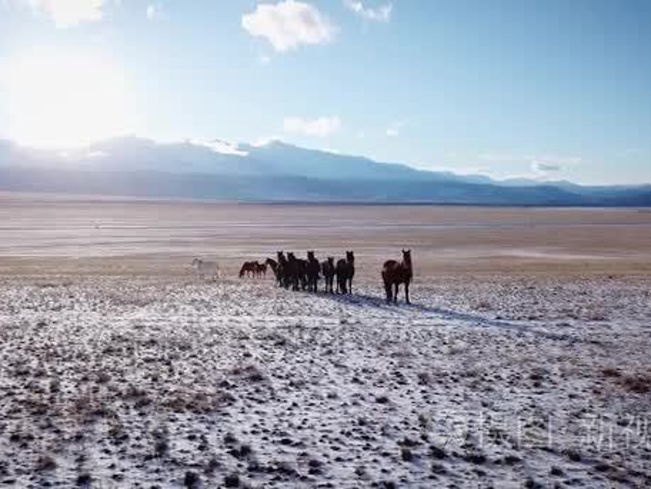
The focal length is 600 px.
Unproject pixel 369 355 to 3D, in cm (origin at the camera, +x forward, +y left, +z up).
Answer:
(1348, -97, -247)

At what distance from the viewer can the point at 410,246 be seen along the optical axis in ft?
166

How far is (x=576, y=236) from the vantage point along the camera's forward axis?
64256 mm

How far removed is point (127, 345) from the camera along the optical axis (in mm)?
14080

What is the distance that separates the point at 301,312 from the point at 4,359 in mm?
8504

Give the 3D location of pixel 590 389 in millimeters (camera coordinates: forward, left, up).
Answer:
(11258, -4874, -2671)

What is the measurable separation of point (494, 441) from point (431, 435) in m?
0.90

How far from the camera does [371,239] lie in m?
58.8

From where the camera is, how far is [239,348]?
13960 mm

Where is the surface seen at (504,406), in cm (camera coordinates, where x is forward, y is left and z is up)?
(1030, -303, -274)

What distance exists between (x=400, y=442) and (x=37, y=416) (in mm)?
5716

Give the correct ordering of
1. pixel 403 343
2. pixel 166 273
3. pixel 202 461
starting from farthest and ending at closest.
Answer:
1. pixel 166 273
2. pixel 403 343
3. pixel 202 461

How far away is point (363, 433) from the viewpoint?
9061mm

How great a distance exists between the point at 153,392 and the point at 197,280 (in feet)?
51.0

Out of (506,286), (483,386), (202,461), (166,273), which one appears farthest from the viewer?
(166,273)

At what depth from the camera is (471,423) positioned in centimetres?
952

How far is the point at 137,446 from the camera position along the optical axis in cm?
843

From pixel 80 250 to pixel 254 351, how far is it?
3338 cm

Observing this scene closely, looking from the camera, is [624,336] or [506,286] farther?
[506,286]

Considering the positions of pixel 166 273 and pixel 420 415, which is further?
pixel 166 273

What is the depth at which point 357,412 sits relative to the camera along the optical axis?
9.95 metres

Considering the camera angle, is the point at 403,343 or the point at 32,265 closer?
the point at 403,343

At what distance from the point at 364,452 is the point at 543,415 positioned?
132 inches
